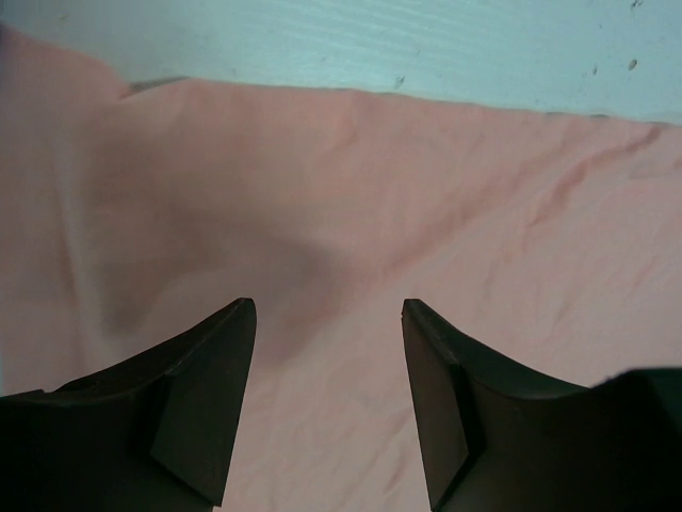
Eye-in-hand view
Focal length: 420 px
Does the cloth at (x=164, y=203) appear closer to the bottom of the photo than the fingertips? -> no
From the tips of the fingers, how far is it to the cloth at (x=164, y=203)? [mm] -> 70 millimetres
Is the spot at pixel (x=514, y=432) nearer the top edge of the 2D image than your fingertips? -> no
